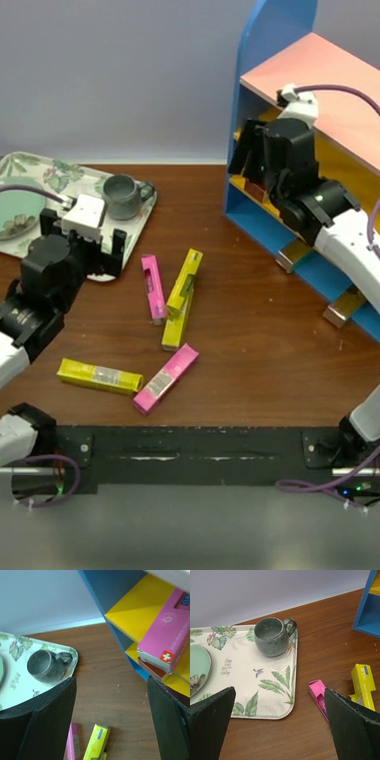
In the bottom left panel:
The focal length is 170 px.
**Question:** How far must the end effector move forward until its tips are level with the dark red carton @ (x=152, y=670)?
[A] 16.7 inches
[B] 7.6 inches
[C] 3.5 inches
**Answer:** [C]

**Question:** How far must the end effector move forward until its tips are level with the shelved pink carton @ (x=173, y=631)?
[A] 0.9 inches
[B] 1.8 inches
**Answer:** [B]

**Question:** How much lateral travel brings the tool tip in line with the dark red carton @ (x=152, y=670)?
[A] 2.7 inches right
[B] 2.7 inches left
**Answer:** [A]

